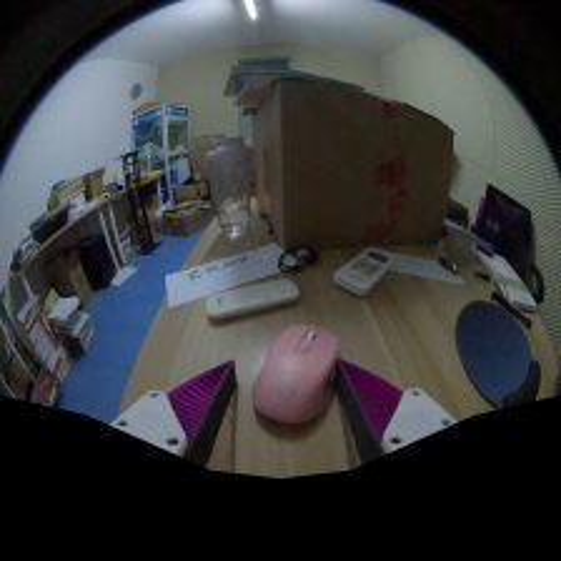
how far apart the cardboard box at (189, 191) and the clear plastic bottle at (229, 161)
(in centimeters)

275.1

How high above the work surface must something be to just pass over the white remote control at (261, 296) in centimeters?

1.5

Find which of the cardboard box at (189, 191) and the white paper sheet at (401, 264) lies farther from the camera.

cardboard box

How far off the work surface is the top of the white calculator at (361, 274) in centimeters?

1.9

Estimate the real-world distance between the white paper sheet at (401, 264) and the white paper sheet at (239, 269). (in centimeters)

29.4

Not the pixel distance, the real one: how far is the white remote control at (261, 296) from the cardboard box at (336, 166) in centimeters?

24.0

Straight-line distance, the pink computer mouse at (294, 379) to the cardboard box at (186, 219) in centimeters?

249.6

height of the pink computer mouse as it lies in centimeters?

5.2

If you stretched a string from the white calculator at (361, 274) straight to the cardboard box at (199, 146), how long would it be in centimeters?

326.3

